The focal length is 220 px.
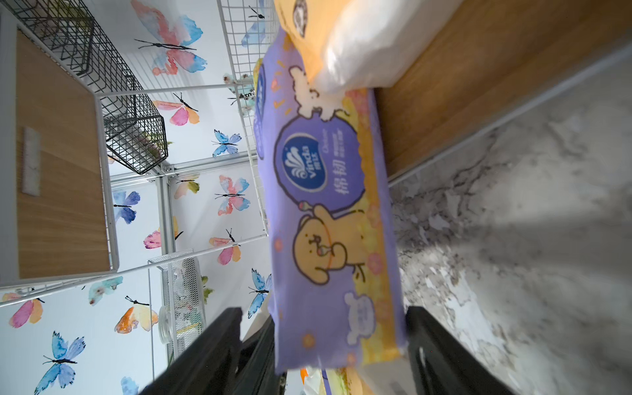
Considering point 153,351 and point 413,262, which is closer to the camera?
point 413,262

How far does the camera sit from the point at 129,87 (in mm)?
404

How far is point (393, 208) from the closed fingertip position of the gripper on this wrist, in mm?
87

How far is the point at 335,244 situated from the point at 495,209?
64 mm

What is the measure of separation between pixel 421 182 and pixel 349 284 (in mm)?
69

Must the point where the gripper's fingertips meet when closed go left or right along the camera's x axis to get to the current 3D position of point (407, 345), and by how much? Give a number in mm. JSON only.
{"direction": "right", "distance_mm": 37}

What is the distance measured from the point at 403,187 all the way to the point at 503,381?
96mm

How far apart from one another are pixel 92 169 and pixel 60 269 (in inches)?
3.99

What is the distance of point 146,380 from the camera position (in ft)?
2.016

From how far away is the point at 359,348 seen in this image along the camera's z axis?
8.2cm

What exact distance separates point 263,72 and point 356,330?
0.351 ft

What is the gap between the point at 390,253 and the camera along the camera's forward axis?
0.089 metres

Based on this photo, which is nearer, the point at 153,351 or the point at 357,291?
the point at 357,291

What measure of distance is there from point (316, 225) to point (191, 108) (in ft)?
2.150

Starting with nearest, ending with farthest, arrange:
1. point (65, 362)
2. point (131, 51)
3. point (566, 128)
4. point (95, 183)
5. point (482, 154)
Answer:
point (566, 128) < point (482, 154) < point (95, 183) < point (131, 51) < point (65, 362)

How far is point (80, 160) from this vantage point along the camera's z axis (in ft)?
0.692

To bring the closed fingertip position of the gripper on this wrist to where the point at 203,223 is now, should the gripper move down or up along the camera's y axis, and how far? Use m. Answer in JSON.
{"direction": "down", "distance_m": 0.038}

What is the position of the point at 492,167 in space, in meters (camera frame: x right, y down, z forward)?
(0.066, -0.010, 0.084)

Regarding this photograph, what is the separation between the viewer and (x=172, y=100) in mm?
559

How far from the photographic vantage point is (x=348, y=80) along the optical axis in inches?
3.21

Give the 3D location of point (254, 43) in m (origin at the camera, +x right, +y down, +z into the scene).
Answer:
(-0.142, -0.319, 0.495)

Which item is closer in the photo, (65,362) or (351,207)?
(351,207)

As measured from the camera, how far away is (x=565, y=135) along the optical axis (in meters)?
0.063

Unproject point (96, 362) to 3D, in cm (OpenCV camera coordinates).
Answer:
(-61.2, 42.9, 61.0)

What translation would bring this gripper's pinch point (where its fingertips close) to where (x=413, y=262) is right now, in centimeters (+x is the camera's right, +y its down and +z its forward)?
(6.1, -1.1, 4.7)

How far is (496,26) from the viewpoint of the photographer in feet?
0.201

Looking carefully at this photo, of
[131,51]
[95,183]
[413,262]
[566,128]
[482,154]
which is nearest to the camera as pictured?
[566,128]
